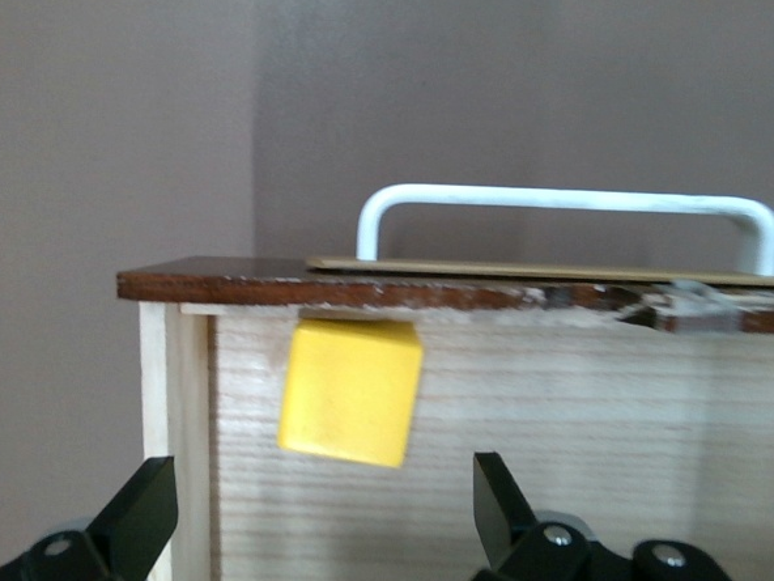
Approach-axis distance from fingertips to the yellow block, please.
1.8cm
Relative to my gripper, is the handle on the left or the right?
Right
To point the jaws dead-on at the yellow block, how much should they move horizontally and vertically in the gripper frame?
0.9cm to the right, 2.6cm up
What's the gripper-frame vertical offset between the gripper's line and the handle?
7.9cm up
